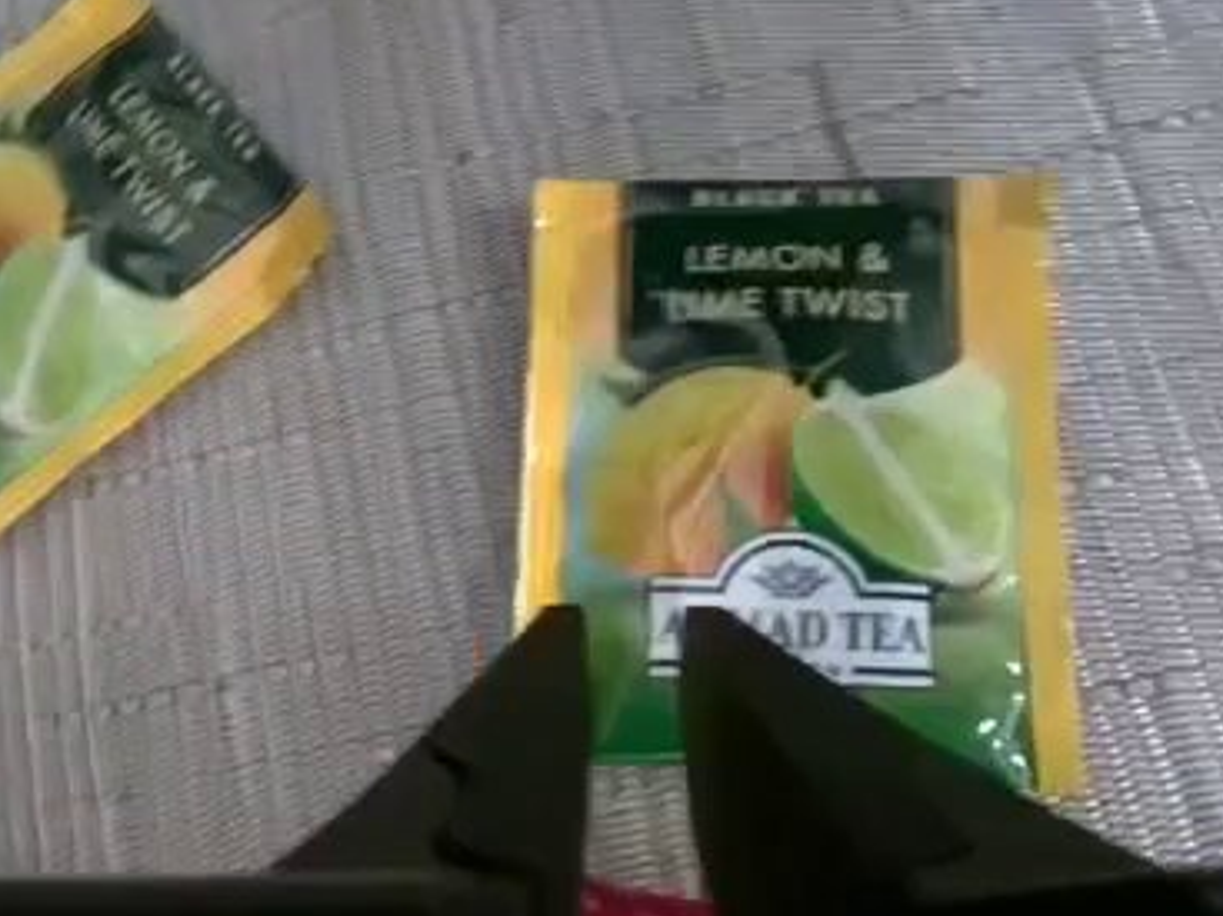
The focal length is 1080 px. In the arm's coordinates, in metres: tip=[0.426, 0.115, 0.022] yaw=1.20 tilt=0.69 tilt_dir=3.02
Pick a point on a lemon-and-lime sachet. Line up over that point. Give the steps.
Lemon-and-lime sachet: at (798, 494)
Where the gripper would land: (656, 657)
Error right in the image ≈ 0.017 m
Error up in the image ≈ 0.019 m
Image right, in the arm's axes = (cos(yaw), sin(yaw)) = (cos(1.20), sin(1.20)) = (0.362, 0.932)
Image up, in the arm's axes = (-sin(yaw), cos(yaw)) = (-0.932, 0.362)
Move = error right × image right + error up × image up = 0.017 × (0.362, 0.932) + 0.019 × (-0.932, 0.362) = (-0.012, 0.023) m
Target = tip + move = (0.426, 0.115) + (-0.012, 0.023) = (0.414, 0.138) m
Length of the move = √((-0.012)² + 0.023²) = 0.026 m
Already lined up (within 0.02 m)? 0.026 ≥ 0.02, so no
